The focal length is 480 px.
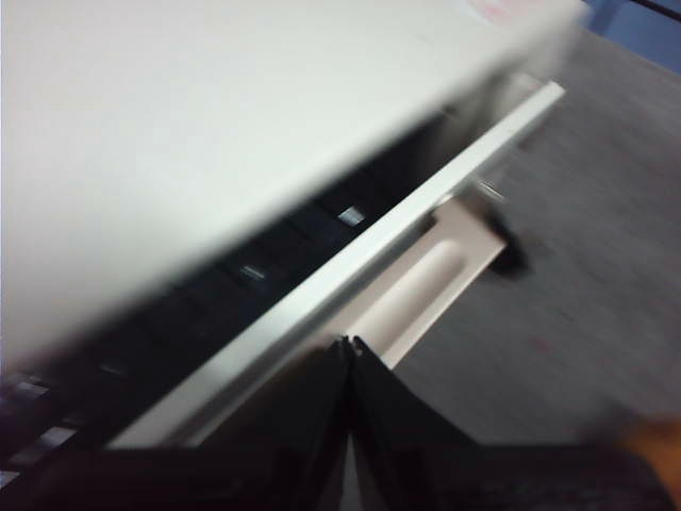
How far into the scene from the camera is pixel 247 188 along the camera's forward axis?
6.01 inches

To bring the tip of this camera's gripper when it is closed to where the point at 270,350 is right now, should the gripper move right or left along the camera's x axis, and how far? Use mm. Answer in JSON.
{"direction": "left", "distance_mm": 24}

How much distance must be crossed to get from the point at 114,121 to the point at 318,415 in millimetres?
131

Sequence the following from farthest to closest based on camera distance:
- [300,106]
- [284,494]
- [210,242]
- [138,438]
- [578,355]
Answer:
[578,355] > [300,106] > [210,242] > [138,438] > [284,494]

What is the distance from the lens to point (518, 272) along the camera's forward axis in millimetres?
407

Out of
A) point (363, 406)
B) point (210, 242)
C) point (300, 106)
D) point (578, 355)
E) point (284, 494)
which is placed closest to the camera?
point (284, 494)

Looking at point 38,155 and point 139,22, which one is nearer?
point 38,155

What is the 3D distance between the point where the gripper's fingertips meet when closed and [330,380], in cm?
2.1

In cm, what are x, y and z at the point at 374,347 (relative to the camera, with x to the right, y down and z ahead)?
(1.2, 4.4, 23.2)

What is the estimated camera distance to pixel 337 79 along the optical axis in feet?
0.63

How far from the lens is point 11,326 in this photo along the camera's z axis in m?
0.12

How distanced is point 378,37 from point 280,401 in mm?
172

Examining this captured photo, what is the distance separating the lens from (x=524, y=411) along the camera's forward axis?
335mm

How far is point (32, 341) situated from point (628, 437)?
13.44 inches

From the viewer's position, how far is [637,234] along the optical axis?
44.5cm

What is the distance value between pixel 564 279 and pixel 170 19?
1.138 feet

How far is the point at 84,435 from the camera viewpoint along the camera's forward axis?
0.552 ft

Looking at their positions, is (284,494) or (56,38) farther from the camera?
(56,38)

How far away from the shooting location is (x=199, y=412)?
0.13 metres

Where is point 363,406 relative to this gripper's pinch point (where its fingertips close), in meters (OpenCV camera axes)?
(0.002, 0.001, -0.026)

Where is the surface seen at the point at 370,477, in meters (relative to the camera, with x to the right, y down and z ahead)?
(0.004, 0.043, 0.095)

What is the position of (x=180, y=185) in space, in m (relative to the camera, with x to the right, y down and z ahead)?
(-0.052, -0.022, 0.151)

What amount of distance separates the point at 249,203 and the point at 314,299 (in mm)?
36

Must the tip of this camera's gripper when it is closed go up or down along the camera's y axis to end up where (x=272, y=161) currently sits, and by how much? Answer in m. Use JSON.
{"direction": "up", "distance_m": 0.061}

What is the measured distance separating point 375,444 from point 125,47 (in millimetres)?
183

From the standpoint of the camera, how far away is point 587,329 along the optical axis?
1.245 ft

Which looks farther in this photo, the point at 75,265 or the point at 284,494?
the point at 75,265
